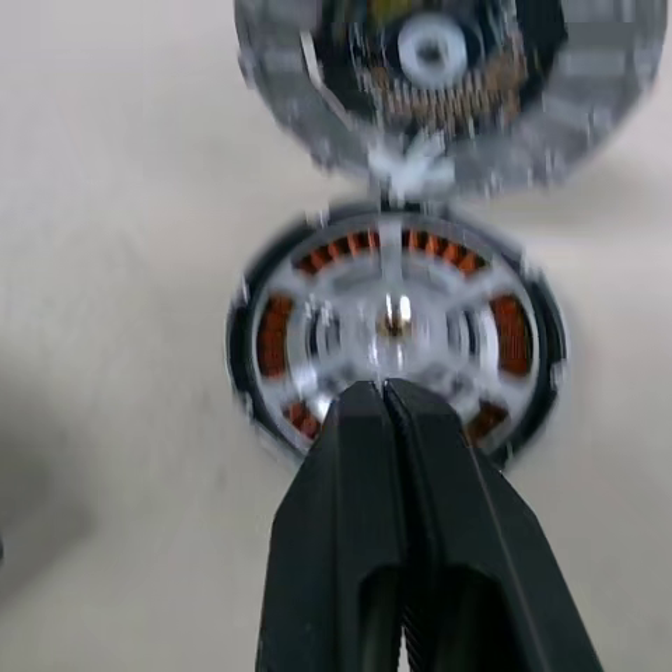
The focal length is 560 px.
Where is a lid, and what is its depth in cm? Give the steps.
Location: (438, 98)
Endpoints: (265, 100), (634, 100)
Apparent span = 634 − 265 = 369 px
Physical span ≈ 8.9 cm
Distance = focal length × physical span ÷ apparent span = 560 × 8.9 ÷ 369 = 13.5 cm
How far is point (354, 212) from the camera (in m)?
0.17
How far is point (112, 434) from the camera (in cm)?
17.4
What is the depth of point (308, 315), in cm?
16.3
